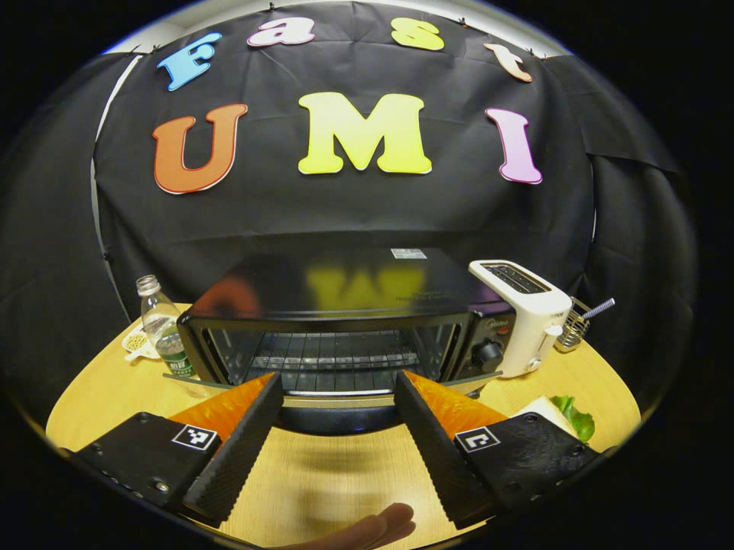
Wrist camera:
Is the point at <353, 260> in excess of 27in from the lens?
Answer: No
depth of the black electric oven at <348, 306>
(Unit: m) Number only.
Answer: 0.212
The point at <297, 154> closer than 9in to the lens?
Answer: No
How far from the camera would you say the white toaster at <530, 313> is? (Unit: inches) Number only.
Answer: 11.0
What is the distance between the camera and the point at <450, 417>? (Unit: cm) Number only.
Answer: 8.9
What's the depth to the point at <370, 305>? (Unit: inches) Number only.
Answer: 8.4
